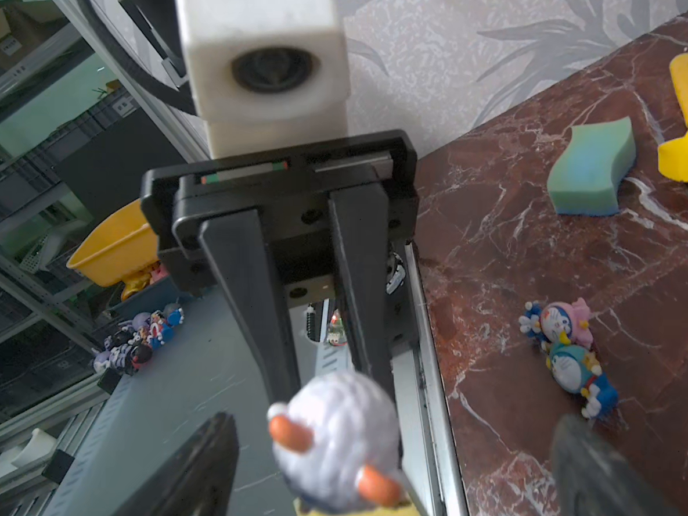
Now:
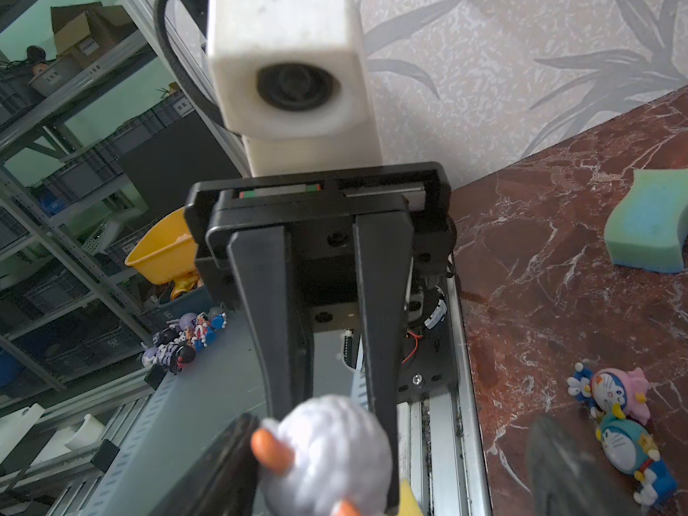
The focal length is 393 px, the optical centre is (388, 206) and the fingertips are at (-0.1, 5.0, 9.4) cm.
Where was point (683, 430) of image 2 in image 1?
[622, 349]
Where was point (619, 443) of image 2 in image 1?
[566, 365]
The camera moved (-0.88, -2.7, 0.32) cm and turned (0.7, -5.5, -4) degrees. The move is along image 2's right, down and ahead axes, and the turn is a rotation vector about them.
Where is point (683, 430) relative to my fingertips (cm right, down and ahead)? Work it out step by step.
Same point in image 1: (622, 349)
Lens distortion: small, but non-square pixels can throw off triangulation
Depth by eye ≈ 25.6 cm
Right of the camera ≈ 19.3 cm
Down from the camera ≈ 13.7 cm
Offset = (right, down, depth) - fingertips = (19.3, 13.7, 25.6) - (-0.1, 5.0, 9.4) = (19.4, 8.7, 16.2) cm
Would closing now pinch that exact spot? no
